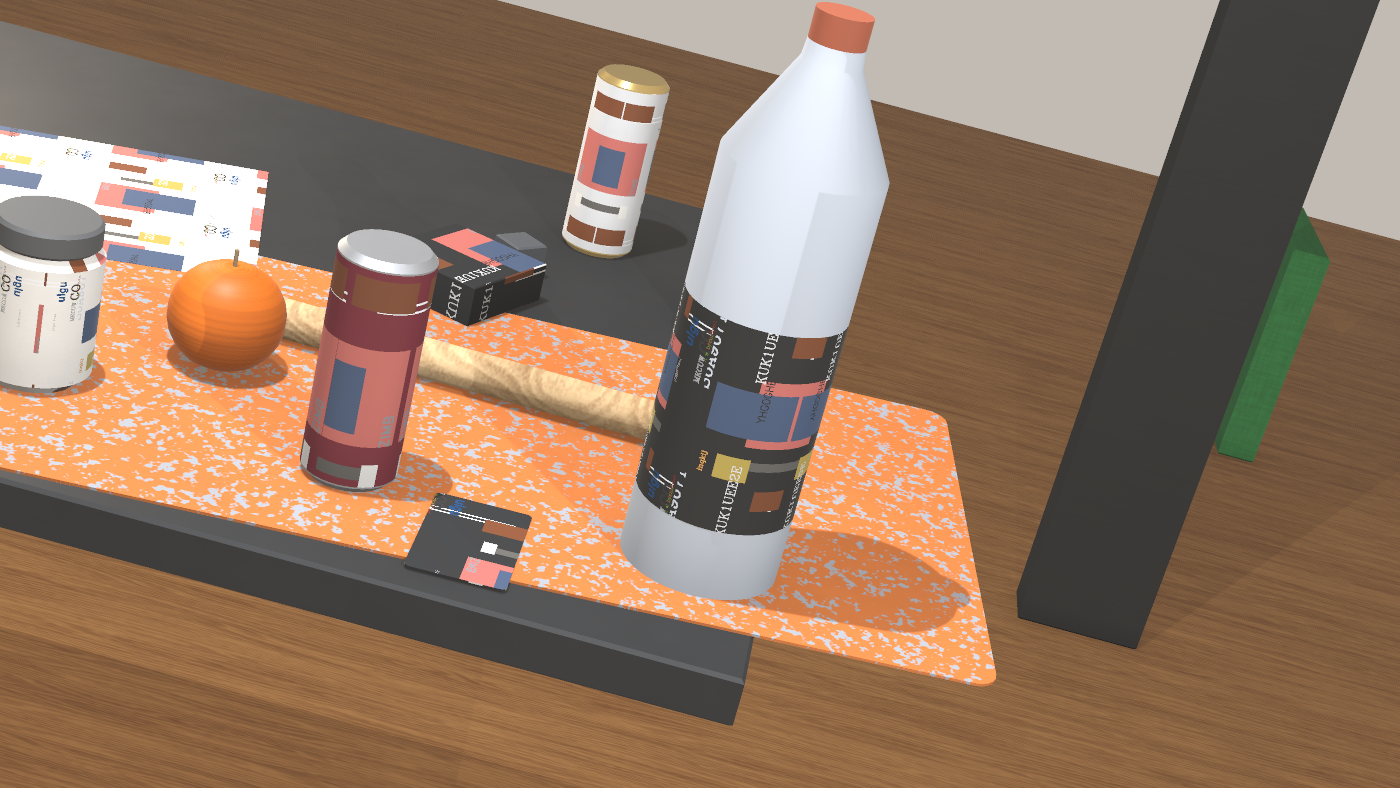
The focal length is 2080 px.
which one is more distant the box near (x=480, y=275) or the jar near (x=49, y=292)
box
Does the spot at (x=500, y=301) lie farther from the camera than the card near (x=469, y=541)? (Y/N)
Y
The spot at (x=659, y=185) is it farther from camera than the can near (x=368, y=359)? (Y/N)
Y
